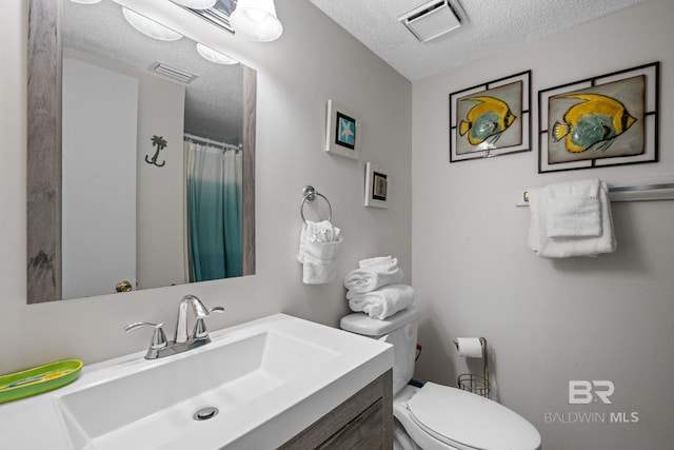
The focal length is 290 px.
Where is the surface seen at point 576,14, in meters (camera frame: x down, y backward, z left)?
(-0.99, -1.38, -1.13)

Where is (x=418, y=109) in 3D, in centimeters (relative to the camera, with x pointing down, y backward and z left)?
(-78, -197, -55)

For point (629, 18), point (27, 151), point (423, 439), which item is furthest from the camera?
point (629, 18)

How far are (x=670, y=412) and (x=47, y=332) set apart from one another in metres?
2.22

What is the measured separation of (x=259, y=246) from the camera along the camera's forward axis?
1.10m

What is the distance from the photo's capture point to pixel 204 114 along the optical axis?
37.6 inches

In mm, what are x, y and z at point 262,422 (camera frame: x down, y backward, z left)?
(340, -508, 128)

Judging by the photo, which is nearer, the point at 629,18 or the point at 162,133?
the point at 162,133

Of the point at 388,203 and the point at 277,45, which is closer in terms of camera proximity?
the point at 277,45

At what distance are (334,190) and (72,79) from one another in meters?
0.95

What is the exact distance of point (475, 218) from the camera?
174 cm

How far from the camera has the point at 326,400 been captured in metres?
0.63

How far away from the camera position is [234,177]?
102cm

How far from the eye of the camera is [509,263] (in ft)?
5.35

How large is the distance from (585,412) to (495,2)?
77.1 inches

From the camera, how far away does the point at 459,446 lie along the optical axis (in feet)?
3.39

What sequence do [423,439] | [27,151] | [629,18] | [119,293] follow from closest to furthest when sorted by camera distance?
[27,151]
[119,293]
[423,439]
[629,18]

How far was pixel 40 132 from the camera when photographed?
66cm

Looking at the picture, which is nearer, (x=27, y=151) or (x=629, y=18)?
(x=27, y=151)

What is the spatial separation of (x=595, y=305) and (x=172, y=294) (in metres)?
1.81

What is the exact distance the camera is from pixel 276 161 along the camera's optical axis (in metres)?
1.15

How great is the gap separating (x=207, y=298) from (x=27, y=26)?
2.57 ft

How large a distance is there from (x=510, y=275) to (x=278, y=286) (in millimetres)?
1278
